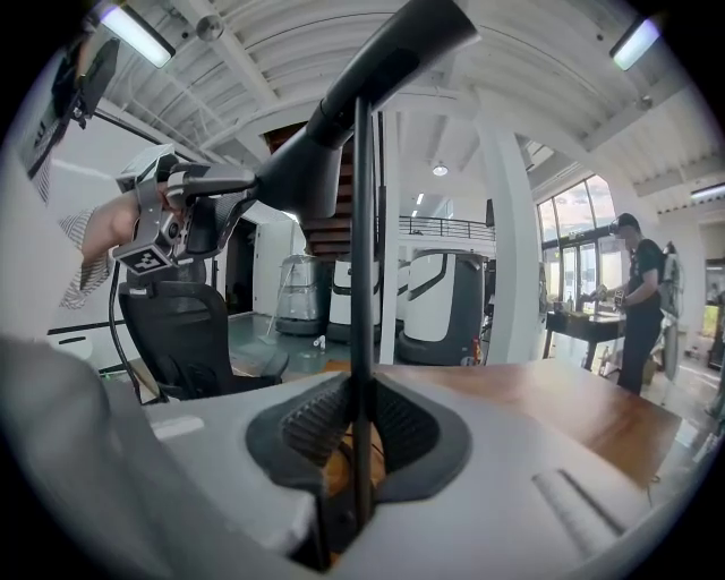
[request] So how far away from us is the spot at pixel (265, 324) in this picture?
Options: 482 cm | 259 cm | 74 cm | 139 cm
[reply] 259 cm
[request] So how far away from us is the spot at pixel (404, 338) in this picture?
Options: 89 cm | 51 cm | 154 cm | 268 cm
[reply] 154 cm
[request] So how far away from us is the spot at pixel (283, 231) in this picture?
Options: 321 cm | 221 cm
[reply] 321 cm
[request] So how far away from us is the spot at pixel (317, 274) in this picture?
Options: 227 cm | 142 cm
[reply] 227 cm
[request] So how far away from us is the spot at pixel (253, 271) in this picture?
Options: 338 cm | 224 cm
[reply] 338 cm
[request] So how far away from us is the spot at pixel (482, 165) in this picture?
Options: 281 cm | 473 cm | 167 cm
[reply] 473 cm
